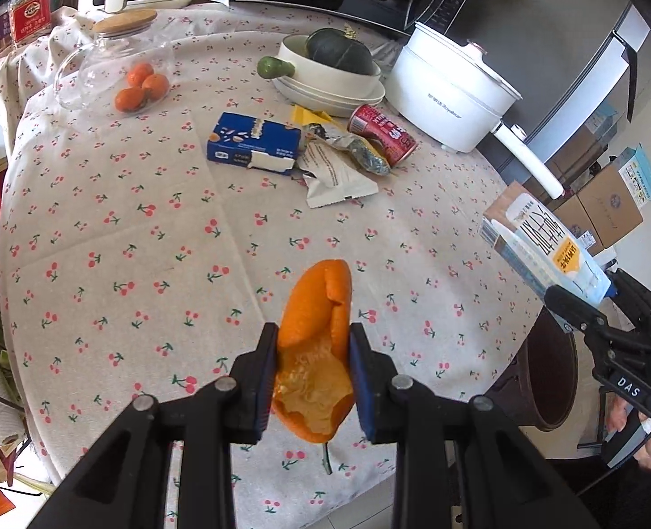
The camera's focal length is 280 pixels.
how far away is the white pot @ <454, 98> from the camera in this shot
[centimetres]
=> ~34.1 cm.
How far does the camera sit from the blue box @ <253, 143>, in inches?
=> ~9.7 in.
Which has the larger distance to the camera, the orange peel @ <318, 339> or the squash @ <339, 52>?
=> The squash.
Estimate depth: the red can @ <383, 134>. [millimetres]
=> ~294 mm.
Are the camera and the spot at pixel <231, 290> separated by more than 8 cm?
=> Yes.
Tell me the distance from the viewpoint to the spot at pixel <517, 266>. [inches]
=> ~6.7 in.
